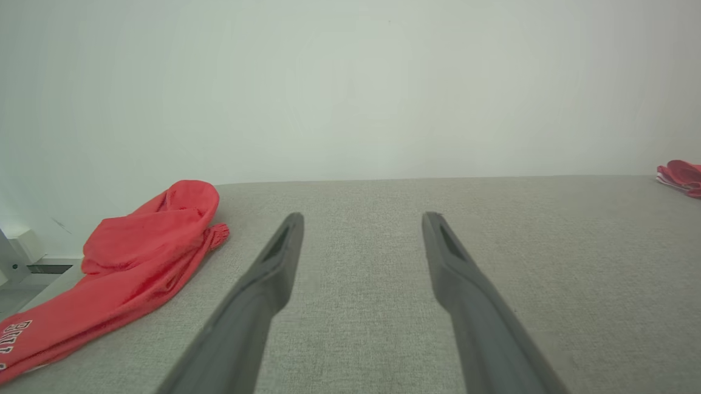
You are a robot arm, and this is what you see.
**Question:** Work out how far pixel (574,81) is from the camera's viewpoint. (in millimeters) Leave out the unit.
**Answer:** 578

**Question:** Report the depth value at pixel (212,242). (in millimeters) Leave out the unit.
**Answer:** 322

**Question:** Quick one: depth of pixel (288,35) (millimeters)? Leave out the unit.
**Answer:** 569

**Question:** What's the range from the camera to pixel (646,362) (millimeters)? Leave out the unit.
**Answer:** 190

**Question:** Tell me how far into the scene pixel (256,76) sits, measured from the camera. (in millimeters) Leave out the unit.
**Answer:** 599

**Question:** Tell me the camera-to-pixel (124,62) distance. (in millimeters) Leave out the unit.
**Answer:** 597

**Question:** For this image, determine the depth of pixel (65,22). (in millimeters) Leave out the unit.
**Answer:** 570

